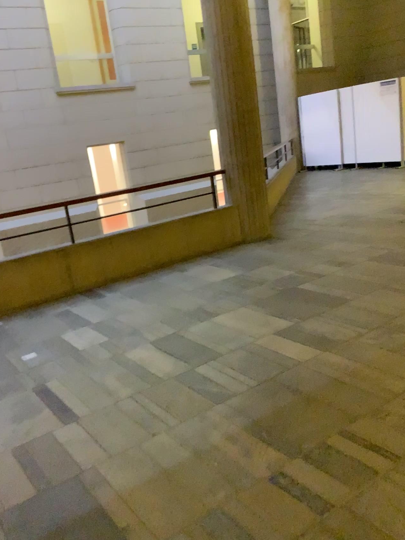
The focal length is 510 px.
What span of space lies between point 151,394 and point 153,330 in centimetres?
103

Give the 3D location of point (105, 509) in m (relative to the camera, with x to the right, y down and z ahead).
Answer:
(-0.38, 0.95, 2.02)

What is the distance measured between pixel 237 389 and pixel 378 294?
1.71m

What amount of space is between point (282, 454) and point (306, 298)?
79.0 inches

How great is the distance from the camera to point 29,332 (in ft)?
13.7

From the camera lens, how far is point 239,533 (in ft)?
5.95

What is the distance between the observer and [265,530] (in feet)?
5.94

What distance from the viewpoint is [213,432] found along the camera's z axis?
2.45 m

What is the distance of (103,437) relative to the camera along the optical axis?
2.52 metres

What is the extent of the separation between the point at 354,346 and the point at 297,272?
5.58 ft

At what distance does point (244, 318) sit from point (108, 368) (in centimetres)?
111

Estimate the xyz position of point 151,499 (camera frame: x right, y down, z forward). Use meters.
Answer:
(-0.20, 0.92, 2.04)

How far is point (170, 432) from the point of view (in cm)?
250

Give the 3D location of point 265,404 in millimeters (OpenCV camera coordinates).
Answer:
(326, 690, 2634)

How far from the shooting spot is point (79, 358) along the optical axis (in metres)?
3.53

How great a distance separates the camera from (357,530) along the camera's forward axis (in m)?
1.76

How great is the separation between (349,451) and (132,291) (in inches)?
122

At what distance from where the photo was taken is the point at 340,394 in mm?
2625
